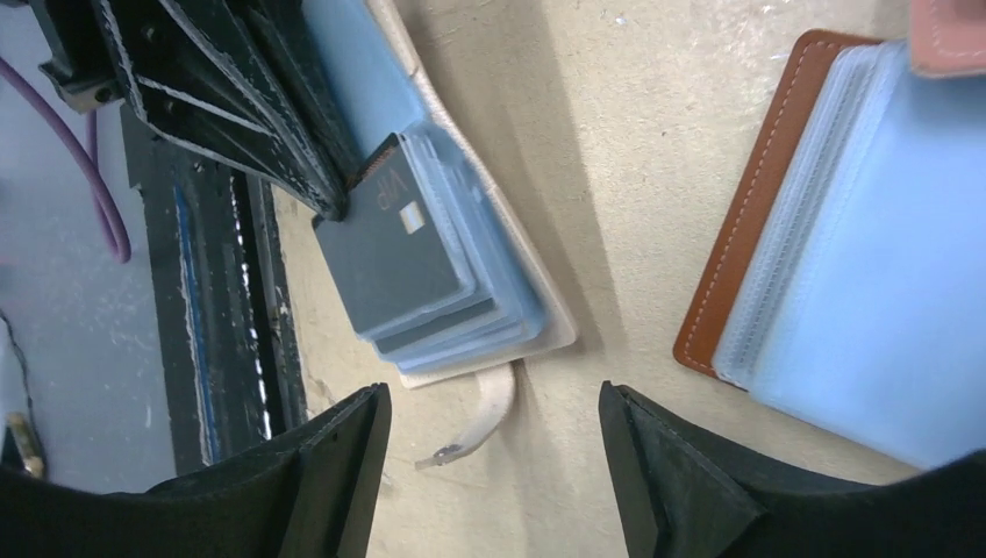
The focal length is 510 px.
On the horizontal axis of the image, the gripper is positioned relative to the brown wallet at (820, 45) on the left.
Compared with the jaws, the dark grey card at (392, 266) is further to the left in the image.
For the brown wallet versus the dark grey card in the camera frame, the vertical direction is up.
